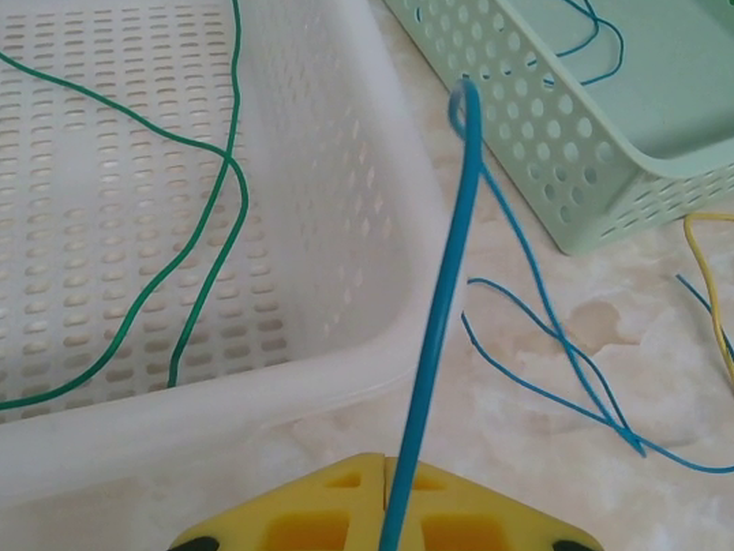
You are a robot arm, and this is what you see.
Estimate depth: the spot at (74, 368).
Looks like 22.0 cm.

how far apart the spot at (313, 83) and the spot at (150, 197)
approx 10.4 cm

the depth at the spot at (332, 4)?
About 19.8 cm.

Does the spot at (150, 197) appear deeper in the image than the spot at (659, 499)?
Yep

